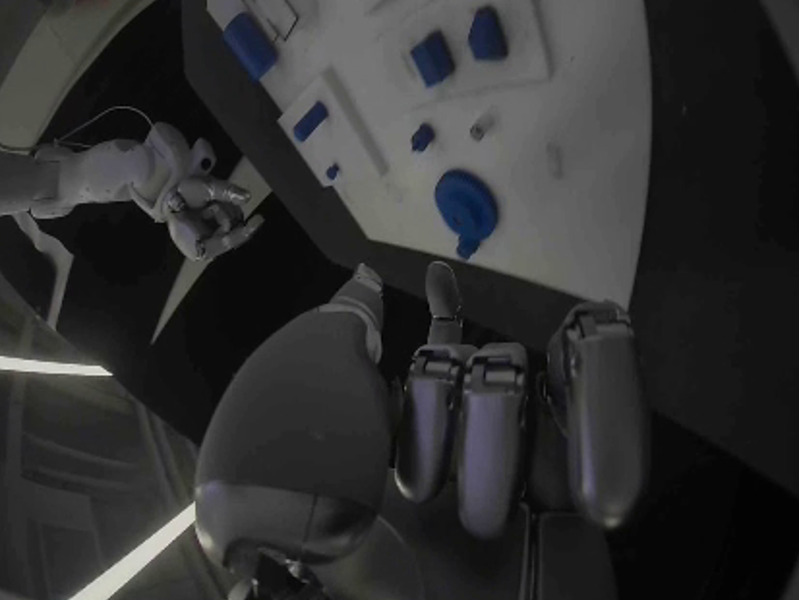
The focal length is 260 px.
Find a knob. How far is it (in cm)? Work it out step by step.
Position in the image: (465, 208)
Opposite edges: (450, 171), (483, 238)
Span in pixels = sqrt((483 - 450)^2 + (238 - 171)^2) = 75 px
Real span ≈ 5.8 cm
Distance from the camera = focal length * real span / span in pixels = 260 * 5.8 / 75 = 20.1 cm
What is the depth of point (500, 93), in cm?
13.0
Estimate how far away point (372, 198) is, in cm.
34.4
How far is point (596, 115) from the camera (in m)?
0.10
